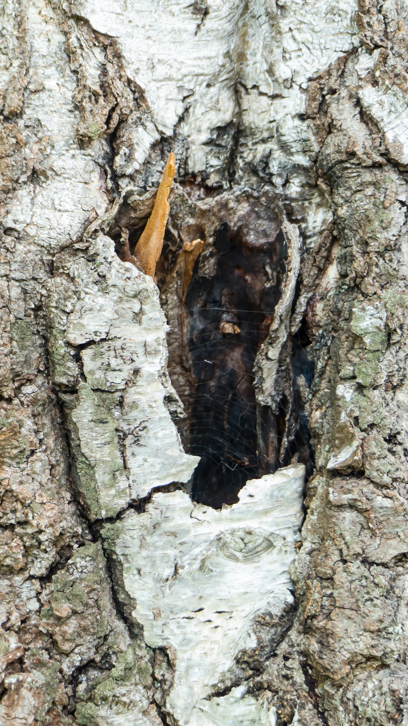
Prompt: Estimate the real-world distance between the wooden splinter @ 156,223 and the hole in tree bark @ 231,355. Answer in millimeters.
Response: 64 mm.

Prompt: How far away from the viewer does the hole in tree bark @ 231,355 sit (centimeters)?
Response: 25 cm.

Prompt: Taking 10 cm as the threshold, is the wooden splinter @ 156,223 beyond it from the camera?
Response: Yes.

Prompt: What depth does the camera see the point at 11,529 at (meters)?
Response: 0.21 m.

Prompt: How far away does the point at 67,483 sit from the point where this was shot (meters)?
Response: 0.21 m.

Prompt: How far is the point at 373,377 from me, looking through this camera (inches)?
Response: 8 in.

